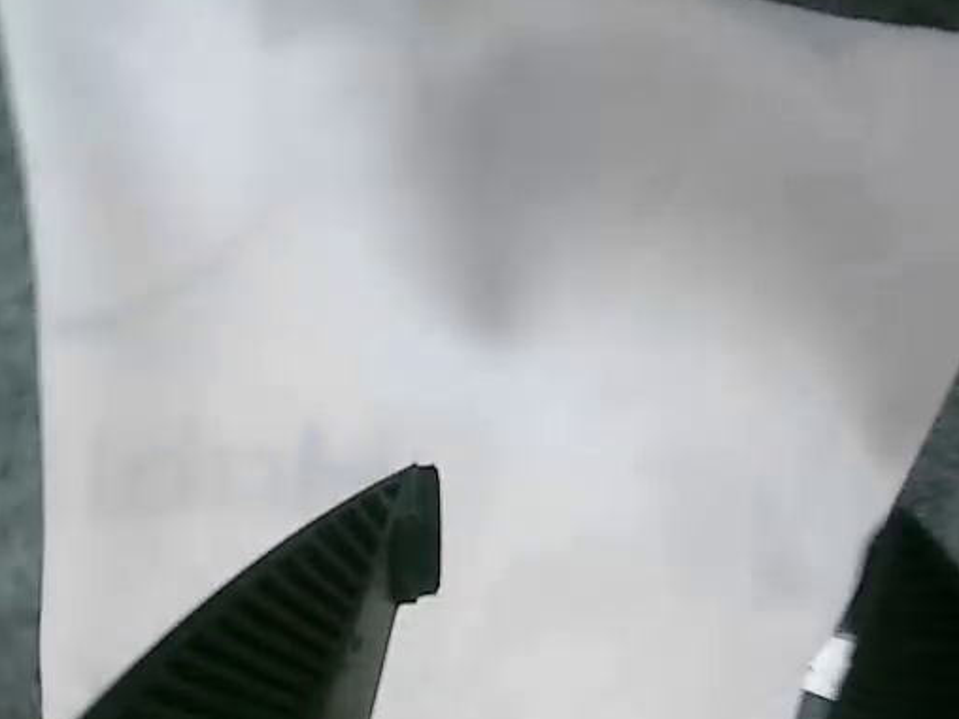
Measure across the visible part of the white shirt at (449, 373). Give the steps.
Physical size: about 17.3 cm
Edge pixels: (37, 308), (919, 447)
Size in the image = sqrt((919 - 37)^2 + (447 - 308)^2) = 893 px
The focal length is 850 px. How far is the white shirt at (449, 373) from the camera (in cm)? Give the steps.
Distance = focal length * physical size / size in the image = 850 * 17.3 / 893 = 16.5 cm
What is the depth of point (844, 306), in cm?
15.5
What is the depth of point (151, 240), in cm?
16.1
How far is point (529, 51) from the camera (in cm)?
14.5
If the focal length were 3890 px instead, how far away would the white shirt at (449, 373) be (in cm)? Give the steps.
Distance = focal length * physical size / size in the image = 3890 * 17.3 / 893 = 75.4 cm
